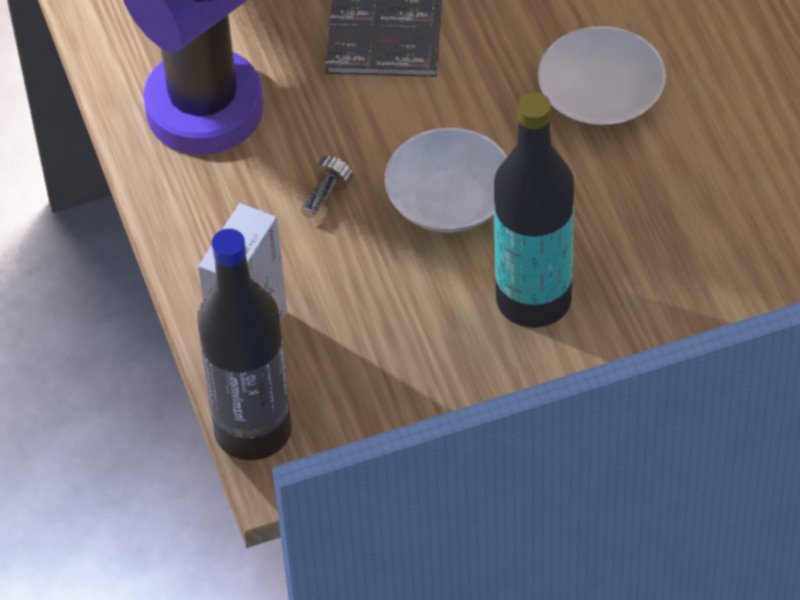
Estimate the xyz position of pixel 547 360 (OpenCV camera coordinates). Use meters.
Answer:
(0.145, 0.059, 3.055)

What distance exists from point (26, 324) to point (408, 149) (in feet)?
2.866

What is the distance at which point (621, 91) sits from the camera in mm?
3246

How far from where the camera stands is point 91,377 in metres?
3.836

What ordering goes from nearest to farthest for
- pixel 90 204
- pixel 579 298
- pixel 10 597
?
pixel 579 298 → pixel 10 597 → pixel 90 204

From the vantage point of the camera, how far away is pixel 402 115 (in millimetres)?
3243

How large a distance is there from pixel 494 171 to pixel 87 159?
0.903 meters

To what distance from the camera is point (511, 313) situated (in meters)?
3.072

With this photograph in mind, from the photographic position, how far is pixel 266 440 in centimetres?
297.7

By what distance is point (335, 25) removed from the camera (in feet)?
10.839

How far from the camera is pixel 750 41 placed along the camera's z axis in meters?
3.285

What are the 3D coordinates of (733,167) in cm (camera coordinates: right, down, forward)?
(34.2, -13.6, 318.8)

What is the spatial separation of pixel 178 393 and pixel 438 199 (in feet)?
2.460

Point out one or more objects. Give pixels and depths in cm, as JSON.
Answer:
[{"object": "bolt", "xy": [328, 181], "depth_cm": 316.3}, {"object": "bottle", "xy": [533, 223], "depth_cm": 294.0}]

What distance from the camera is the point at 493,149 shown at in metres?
3.171

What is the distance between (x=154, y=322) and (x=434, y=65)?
756mm

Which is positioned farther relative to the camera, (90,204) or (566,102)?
(90,204)

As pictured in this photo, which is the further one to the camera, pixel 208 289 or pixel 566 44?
pixel 566 44
